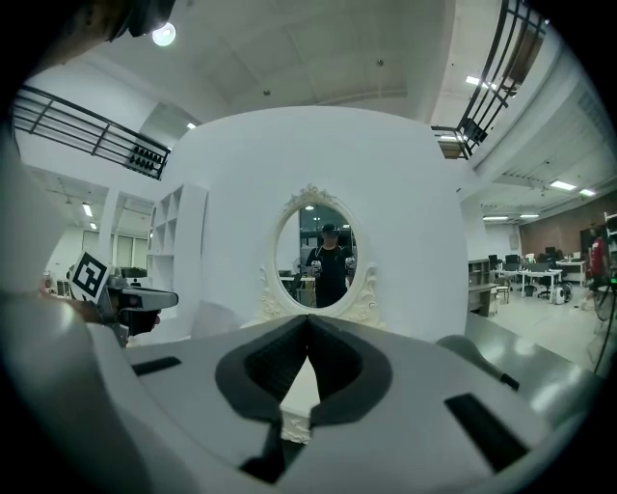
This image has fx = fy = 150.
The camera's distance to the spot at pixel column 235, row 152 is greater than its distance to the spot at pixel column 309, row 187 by 37.5 cm.
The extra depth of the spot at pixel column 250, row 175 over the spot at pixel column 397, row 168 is 32.0 cm.
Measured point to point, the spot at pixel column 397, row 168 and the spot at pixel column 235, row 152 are 130.8 cm apart.
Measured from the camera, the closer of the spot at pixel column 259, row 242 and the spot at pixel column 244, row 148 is the spot at pixel column 259, row 242.
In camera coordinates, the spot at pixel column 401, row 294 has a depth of 60.4 cm.
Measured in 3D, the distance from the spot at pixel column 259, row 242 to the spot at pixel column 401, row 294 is 83.3 cm.
